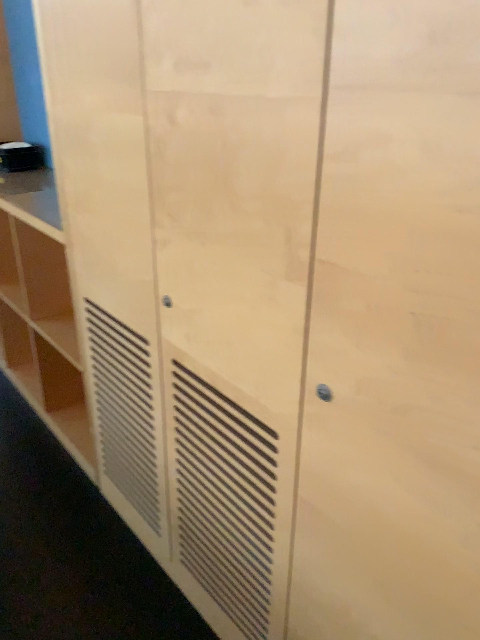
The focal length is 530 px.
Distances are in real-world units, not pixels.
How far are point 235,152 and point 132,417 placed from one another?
108 cm

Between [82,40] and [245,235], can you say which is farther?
[82,40]

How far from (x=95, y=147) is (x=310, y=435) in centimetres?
98

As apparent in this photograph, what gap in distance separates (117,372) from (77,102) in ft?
2.74

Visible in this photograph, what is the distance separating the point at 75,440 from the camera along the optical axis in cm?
239

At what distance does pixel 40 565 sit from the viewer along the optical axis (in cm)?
184

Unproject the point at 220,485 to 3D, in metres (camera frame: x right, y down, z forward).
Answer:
(-0.05, 0.45, 1.40)

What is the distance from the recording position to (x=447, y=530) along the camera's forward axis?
0.82 meters

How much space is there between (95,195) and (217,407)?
28.3 inches

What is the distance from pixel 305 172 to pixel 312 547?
2.51 feet

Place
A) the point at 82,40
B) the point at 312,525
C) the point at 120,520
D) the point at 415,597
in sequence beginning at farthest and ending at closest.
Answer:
1. the point at 120,520
2. the point at 82,40
3. the point at 312,525
4. the point at 415,597

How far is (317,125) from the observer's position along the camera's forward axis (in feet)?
2.66

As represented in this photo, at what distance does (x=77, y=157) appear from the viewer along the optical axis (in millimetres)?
1574

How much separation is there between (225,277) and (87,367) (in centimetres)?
104

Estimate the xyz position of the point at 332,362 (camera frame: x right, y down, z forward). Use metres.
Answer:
(0.16, 0.09, 0.92)

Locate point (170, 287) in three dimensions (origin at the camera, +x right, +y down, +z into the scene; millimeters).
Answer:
(-169, -63, 1303)

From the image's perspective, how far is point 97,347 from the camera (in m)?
1.86

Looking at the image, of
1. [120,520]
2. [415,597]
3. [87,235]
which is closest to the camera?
[415,597]

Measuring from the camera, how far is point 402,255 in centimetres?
75

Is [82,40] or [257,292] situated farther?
[82,40]

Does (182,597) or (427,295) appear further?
(182,597)

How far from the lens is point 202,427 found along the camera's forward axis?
139 centimetres

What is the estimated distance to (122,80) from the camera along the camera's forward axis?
125 centimetres
